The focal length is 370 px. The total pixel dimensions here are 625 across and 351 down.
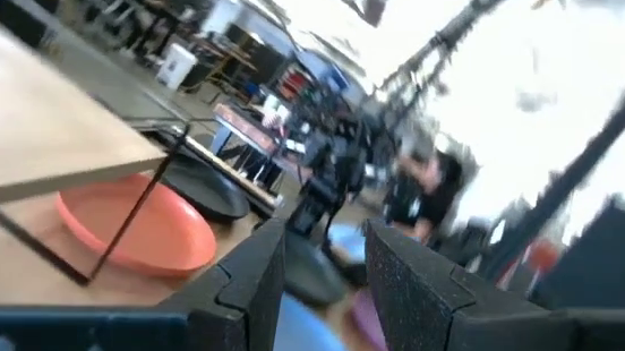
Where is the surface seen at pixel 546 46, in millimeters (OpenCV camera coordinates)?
(2150, -1185, 3433)

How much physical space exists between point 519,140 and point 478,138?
394 mm

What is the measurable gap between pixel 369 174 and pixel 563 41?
3554mm

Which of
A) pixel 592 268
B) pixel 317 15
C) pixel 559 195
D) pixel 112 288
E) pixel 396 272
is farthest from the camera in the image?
pixel 317 15

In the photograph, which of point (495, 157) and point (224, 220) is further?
point (495, 157)

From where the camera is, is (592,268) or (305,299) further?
(592,268)

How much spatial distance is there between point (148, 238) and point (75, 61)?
3703 mm

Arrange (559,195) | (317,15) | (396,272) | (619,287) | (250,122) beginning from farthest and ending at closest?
(317,15)
(250,122)
(619,287)
(559,195)
(396,272)

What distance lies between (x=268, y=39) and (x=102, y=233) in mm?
5006

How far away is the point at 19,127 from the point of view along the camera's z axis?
0.196m

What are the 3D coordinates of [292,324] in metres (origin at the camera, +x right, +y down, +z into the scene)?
(-0.026, 0.192, 0.474)

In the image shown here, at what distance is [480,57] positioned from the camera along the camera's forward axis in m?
3.887

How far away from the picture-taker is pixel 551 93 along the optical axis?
12.172 feet

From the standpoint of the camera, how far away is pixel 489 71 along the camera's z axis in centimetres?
388.5

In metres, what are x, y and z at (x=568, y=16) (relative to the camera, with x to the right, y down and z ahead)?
(2.053, -1.277, 2.990)

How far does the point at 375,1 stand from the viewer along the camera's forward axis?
15.505ft

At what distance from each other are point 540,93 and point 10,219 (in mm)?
4342

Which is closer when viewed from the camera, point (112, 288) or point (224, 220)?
point (112, 288)

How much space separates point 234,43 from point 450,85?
285.0 cm

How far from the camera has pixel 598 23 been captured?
2872 mm

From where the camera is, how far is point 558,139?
383.7 centimetres

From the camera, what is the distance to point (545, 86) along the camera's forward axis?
3.690 meters

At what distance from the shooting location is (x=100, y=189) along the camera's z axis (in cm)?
44.8
